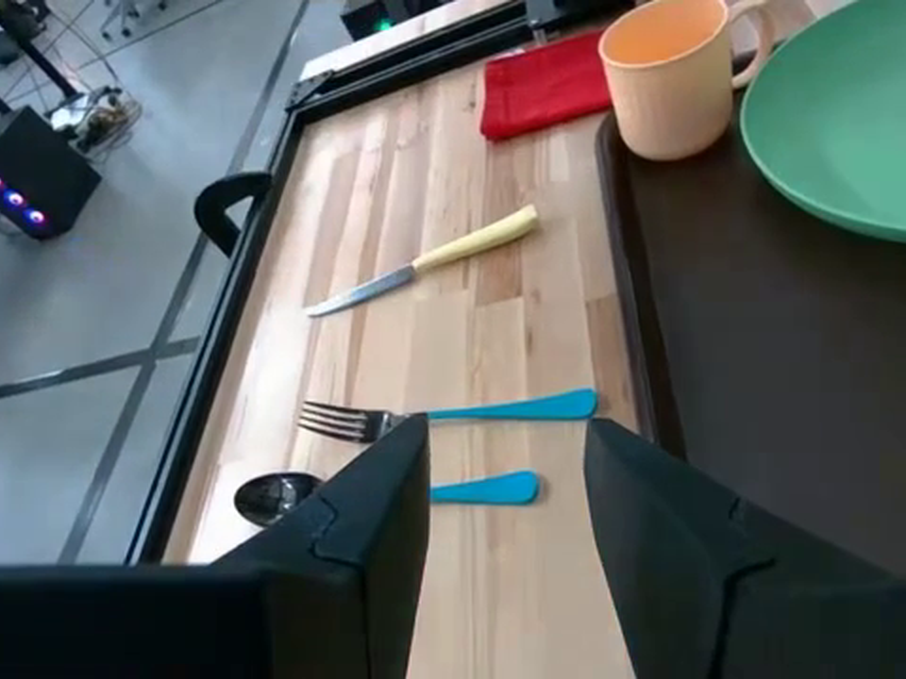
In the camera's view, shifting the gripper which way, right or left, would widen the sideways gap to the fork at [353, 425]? Right.
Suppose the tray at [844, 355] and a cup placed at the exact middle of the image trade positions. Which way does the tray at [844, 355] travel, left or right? Left.
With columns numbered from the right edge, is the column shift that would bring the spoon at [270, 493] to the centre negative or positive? Negative.
